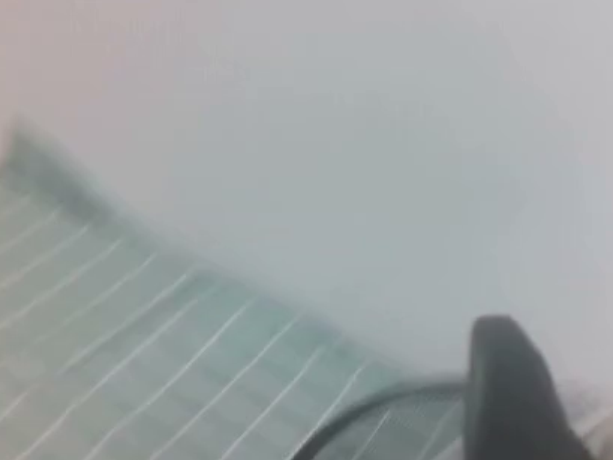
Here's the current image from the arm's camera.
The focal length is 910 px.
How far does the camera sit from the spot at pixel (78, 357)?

About 892 millimetres.

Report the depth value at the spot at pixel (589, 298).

Depth: 665 millimetres.

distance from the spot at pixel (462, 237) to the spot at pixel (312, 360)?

Roughly 261 millimetres in a straight line.

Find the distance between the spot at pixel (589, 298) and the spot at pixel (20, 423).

Roughly 503 millimetres in a straight line.

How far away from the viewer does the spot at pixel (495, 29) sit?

Estimated at 608 millimetres.

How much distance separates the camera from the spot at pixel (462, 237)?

The depth is 705 millimetres.

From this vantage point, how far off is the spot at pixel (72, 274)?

1009 millimetres, roughly.

